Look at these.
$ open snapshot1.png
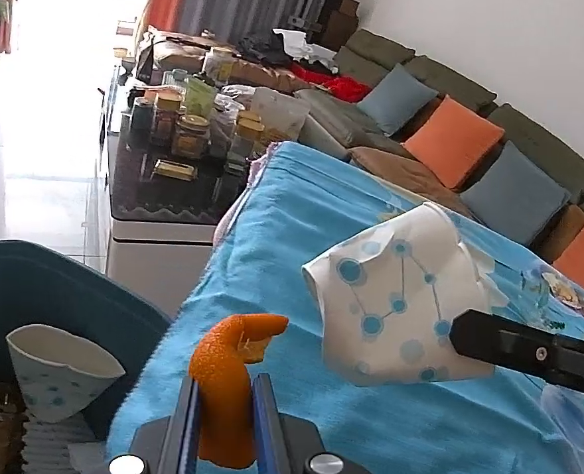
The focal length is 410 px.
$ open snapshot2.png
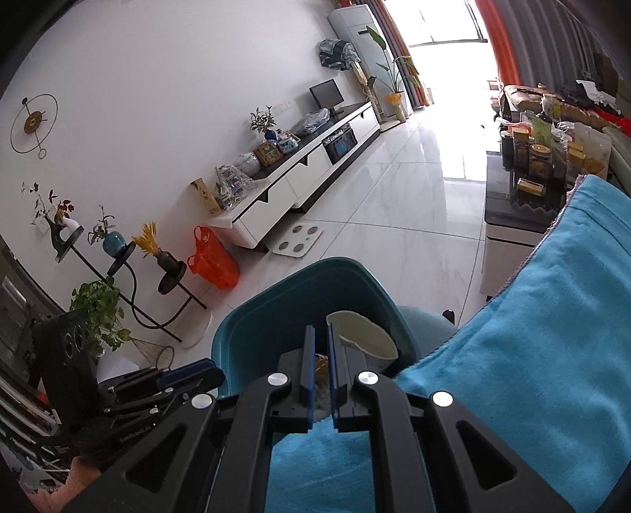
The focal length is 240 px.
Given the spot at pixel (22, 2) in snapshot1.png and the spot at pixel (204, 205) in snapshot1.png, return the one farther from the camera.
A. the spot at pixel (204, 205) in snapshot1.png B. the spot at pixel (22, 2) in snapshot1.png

B. the spot at pixel (22, 2) in snapshot1.png

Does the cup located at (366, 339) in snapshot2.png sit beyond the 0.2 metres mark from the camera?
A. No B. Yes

B. Yes

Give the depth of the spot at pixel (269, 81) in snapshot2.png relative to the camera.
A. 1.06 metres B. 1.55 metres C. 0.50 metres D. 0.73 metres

B. 1.55 metres

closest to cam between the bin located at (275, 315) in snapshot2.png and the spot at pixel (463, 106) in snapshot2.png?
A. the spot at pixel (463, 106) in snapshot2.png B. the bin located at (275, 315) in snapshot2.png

B. the bin located at (275, 315) in snapshot2.png

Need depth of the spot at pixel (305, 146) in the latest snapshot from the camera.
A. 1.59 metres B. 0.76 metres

A. 1.59 metres

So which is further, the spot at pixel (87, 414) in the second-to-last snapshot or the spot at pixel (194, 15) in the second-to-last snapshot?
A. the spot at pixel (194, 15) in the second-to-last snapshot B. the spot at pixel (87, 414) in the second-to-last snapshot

A. the spot at pixel (194, 15) in the second-to-last snapshot

